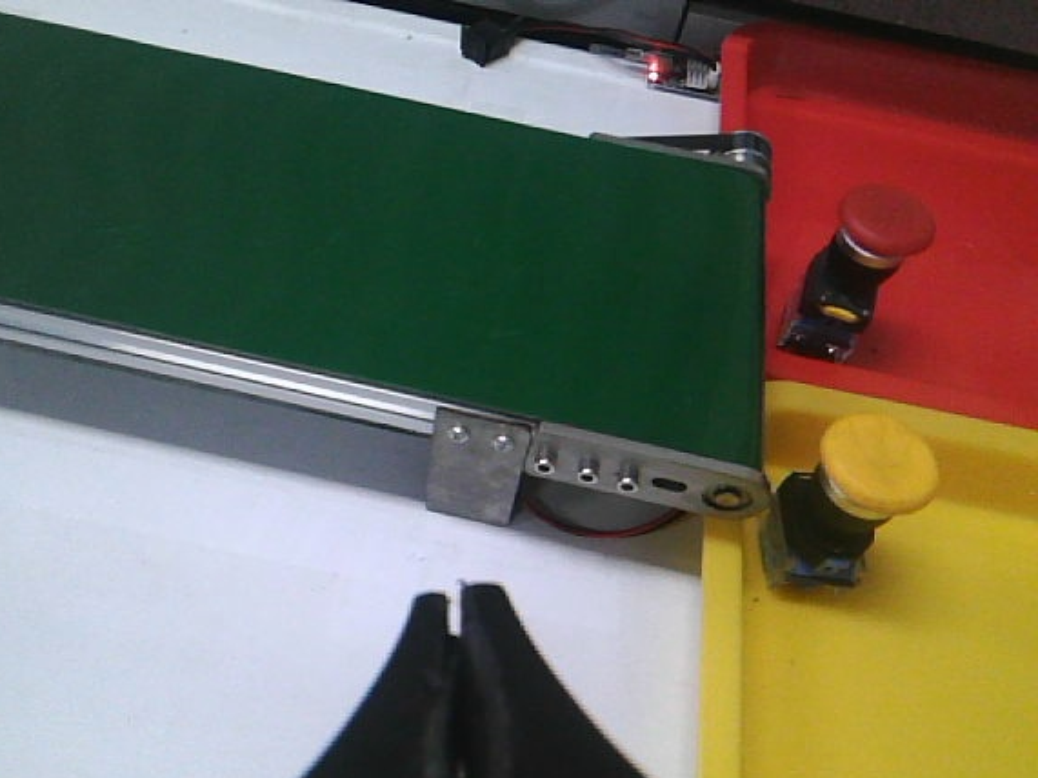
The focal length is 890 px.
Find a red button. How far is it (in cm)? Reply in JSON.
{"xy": [886, 219], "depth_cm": 36.1}
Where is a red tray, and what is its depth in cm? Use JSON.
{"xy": [853, 109], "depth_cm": 51.8}
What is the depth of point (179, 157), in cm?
35.8
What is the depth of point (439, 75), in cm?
51.6
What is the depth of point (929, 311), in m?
0.441
